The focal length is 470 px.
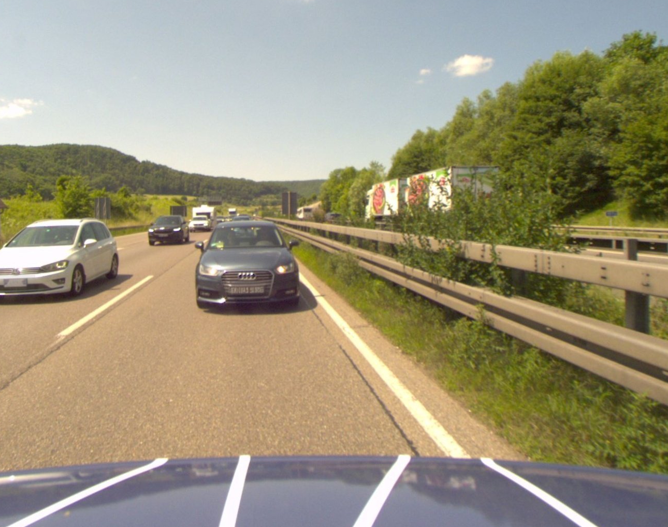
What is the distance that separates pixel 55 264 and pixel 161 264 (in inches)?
293

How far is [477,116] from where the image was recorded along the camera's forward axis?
6365 centimetres

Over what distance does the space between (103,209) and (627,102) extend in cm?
4083

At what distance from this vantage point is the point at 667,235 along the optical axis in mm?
25095

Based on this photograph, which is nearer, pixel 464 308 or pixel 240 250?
pixel 464 308

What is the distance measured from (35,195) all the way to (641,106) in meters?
61.4

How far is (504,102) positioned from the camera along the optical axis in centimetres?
5297

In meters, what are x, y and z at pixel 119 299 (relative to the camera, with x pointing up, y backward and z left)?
(-0.74, -9.06, 4.42)

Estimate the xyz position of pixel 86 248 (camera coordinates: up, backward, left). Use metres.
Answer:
(0.29, -9.16, 5.27)

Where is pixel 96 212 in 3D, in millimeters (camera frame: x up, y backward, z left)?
(5181, -44931, 24898)

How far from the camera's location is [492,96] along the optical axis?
6351 cm

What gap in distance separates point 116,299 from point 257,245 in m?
3.09

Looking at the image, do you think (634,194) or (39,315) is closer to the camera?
(39,315)

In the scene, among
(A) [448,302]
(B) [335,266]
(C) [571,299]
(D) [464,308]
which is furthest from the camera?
(B) [335,266]

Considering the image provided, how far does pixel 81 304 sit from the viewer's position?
842cm

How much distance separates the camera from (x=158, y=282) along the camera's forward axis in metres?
11.2

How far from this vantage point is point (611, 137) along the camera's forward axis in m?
39.3

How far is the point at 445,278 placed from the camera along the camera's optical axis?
18.5 ft

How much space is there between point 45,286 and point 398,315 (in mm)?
6127

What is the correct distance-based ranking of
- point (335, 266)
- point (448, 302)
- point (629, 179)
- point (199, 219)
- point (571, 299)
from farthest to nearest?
1. point (199, 219)
2. point (629, 179)
3. point (335, 266)
4. point (448, 302)
5. point (571, 299)

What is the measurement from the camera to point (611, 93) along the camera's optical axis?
3720cm

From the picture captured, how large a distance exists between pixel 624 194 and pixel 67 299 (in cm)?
3404

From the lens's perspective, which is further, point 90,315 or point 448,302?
point 90,315
